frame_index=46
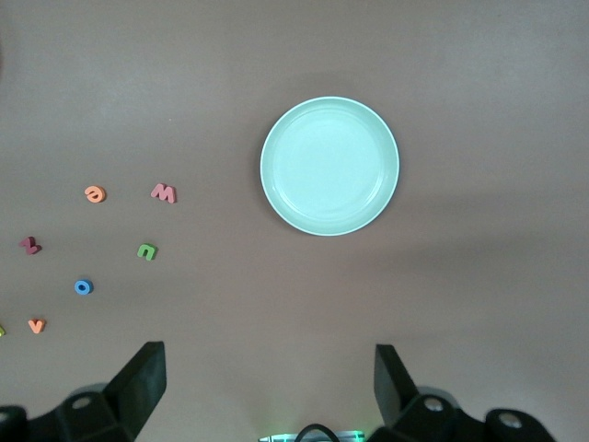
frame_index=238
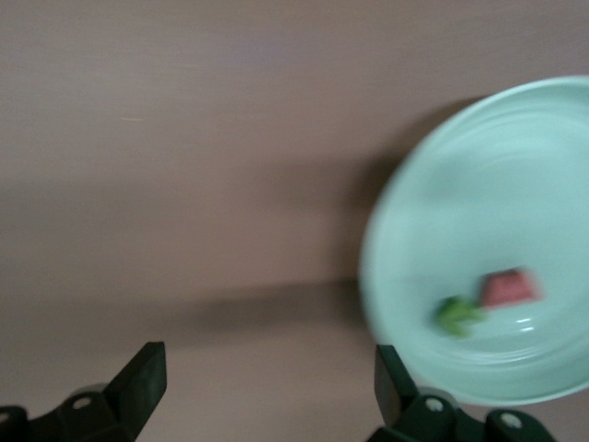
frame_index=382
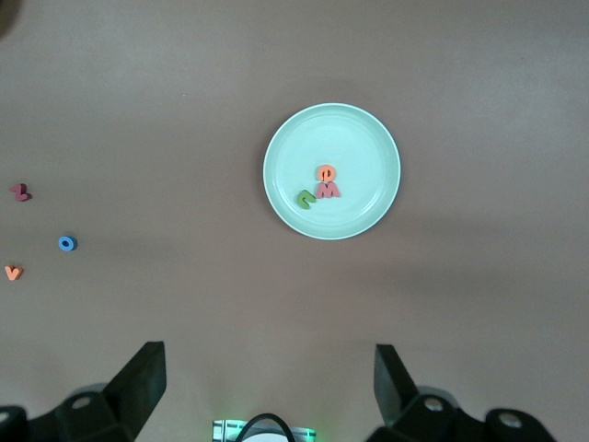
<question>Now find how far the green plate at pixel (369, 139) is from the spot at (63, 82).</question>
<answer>455 mm</answer>
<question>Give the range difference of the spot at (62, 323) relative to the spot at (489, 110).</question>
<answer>114 mm</answer>
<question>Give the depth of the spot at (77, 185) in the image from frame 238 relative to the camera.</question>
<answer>208 mm</answer>
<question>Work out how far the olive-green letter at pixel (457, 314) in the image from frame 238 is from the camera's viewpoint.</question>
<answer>231 mm</answer>
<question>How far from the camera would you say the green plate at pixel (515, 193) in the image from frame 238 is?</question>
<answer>215 mm</answer>
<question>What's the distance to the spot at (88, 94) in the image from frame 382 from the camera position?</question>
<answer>520 mm</answer>
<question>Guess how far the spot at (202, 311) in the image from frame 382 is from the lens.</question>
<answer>612 mm</answer>
